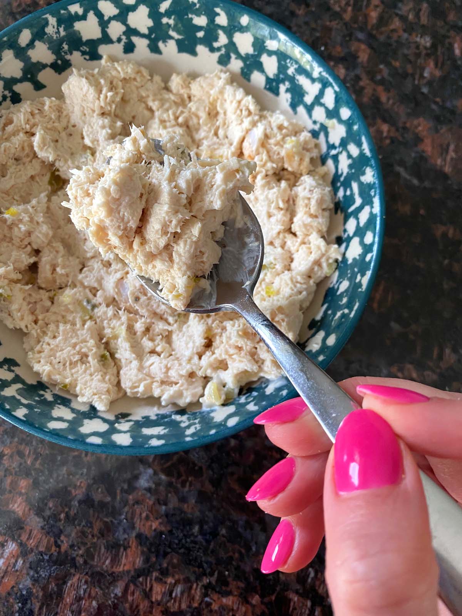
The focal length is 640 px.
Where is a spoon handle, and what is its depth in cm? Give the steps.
Position in the image: (300, 369)
Opposite edges: (241, 295), (340, 422)
Apparent span = √((340 - 241)² + (422 - 295)²) = 161 px
Real span ≈ 4.9 cm
Distance from the camera = focal length · real span / apparent span = 640 · 4.9 / 161 = 19.5 cm
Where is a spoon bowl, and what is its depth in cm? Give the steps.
Position in the image: (228, 266)
Opposite edges: (188, 311), (260, 226)
Apparent span = √((260 - 188)² + (311 - 226)²) = 111 px
Real span ≈ 4.1 cm
Distance from the camera = focal length · real span / apparent span = 640 · 4.1 / 111 = 23.6 cm
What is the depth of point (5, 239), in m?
0.256
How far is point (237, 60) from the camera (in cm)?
27.0
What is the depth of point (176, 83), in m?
0.277
